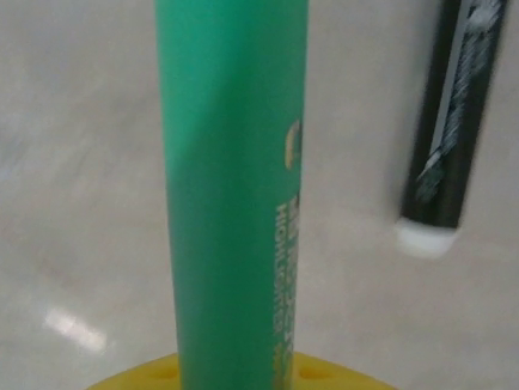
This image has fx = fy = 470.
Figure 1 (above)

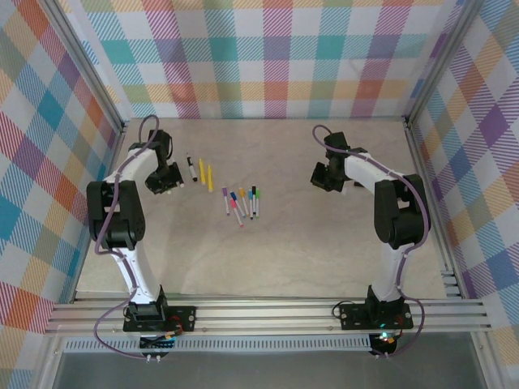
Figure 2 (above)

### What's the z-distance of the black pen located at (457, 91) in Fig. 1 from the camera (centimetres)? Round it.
11

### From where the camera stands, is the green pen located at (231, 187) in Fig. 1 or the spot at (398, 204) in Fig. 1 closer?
green pen located at (231, 187) in Fig. 1

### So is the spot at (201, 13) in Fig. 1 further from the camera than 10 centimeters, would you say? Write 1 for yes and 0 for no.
0

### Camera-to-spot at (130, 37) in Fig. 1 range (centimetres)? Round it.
12

